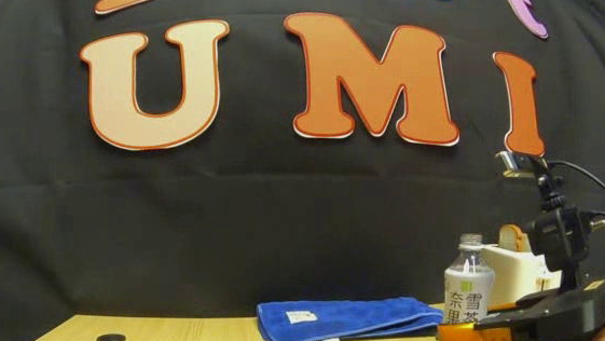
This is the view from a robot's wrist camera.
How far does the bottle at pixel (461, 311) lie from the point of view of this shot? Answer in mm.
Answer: 339
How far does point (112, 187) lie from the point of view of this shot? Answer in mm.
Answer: 599
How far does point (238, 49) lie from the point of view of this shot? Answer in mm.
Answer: 679
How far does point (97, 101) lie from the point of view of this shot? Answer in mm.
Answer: 613
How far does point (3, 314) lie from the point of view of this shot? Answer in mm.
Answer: 449
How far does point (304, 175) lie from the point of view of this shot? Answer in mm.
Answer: 677
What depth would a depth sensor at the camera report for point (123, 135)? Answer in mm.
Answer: 618
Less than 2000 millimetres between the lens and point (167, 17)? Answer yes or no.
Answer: yes
